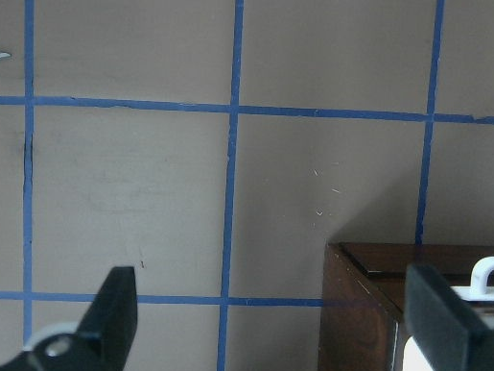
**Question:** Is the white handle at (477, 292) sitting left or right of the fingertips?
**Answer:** Right

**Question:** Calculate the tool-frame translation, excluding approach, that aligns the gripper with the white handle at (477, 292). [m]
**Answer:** Right 0.214 metres; down 0.104 metres

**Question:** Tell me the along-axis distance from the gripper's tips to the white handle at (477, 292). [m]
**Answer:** Approx. 0.241 metres

